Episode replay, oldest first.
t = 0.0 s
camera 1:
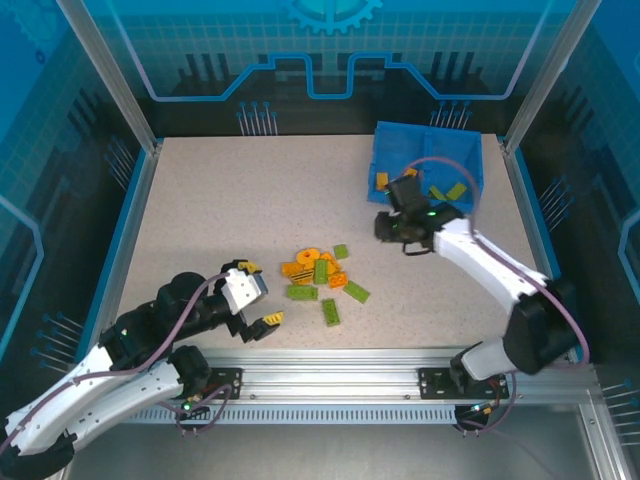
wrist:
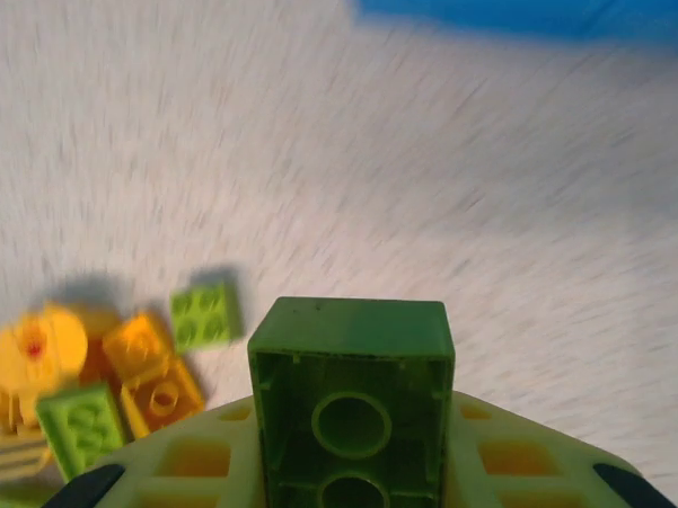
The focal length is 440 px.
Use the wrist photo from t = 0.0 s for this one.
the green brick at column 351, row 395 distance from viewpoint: 6.9 cm
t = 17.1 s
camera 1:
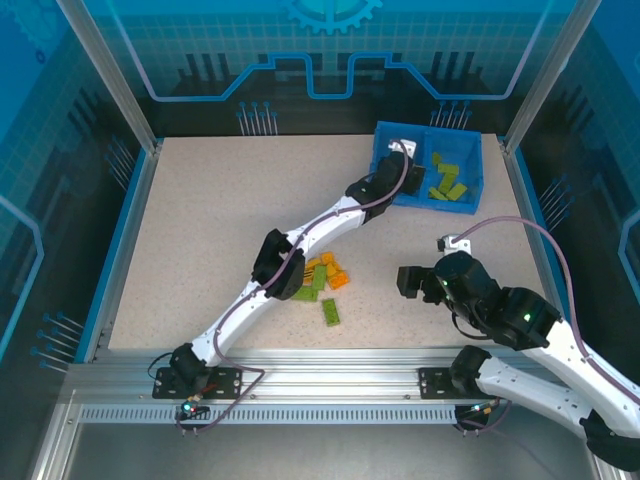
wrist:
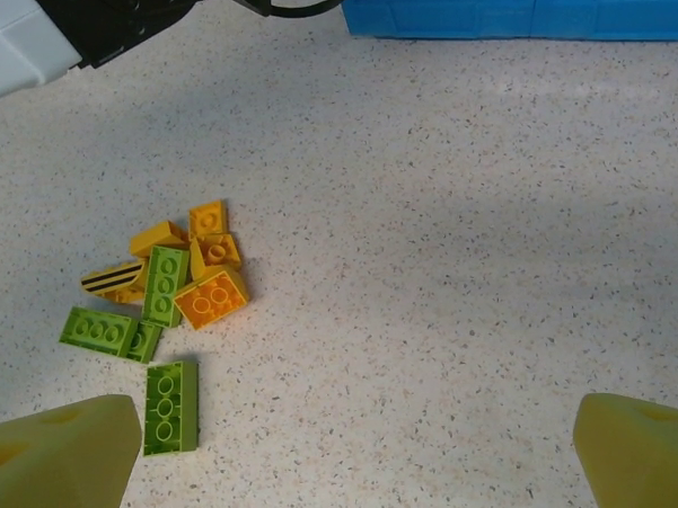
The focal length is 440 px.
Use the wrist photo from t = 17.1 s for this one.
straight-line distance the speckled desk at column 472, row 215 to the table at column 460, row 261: 3.8 cm
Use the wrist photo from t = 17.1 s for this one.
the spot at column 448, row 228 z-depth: 33.2 cm
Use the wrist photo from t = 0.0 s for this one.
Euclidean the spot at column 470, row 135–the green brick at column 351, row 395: 19.6 cm
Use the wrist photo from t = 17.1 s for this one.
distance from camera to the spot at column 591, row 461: 8.7 cm
